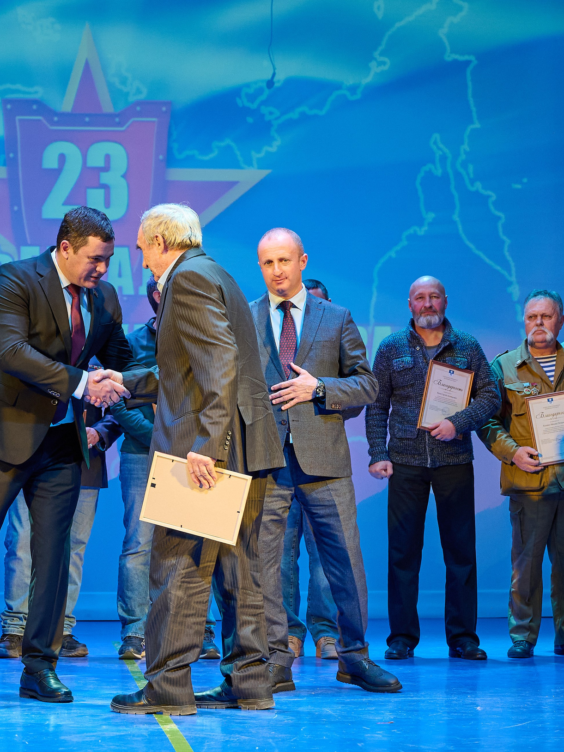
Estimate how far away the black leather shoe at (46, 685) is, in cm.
522.0
